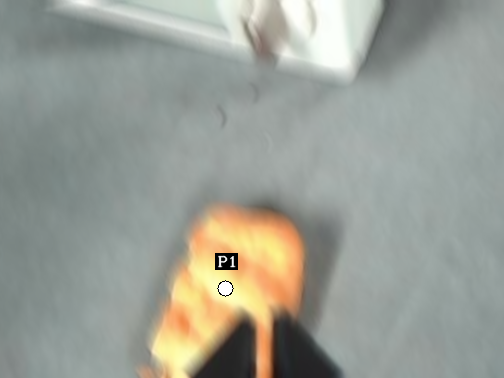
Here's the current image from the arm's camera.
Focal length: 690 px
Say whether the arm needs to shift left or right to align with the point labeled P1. left
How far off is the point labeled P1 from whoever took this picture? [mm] 301
